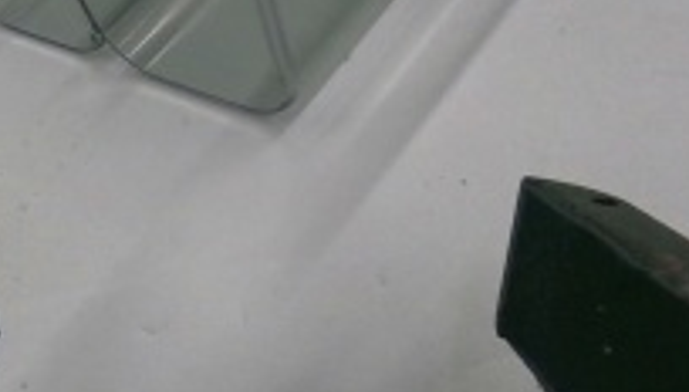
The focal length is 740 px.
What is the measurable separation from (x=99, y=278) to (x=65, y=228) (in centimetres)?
1.8

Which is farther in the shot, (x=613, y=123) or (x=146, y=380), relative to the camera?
(x=613, y=123)

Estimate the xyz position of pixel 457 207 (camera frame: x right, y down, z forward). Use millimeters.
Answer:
(21, 3, 148)

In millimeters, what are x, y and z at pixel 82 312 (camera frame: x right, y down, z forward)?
(-54, 24, 144)

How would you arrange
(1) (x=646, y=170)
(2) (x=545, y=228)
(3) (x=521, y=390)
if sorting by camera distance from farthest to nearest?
(1) (x=646, y=170)
(3) (x=521, y=390)
(2) (x=545, y=228)

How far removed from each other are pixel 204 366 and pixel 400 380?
0.118 feet

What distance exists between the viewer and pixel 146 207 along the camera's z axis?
159 mm

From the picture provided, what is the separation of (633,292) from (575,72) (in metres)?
0.09

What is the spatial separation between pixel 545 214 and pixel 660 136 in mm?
62

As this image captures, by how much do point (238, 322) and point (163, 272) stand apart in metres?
0.02

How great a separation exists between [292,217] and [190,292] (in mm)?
26

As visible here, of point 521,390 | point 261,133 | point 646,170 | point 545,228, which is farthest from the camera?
point 261,133

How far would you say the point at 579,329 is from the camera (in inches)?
3.77

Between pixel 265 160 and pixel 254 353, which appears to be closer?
pixel 254 353

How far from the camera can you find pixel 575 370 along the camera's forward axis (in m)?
0.10

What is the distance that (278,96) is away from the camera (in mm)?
164

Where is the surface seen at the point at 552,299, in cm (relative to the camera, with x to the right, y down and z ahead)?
(2.6, 1.4, 10.0)

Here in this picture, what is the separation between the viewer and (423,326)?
0.438 ft

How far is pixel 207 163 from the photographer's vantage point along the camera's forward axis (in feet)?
0.54

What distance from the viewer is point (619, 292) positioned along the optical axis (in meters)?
0.09

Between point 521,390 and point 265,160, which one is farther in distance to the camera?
point 265,160

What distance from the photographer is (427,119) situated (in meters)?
0.16

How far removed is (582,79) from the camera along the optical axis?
16.3cm
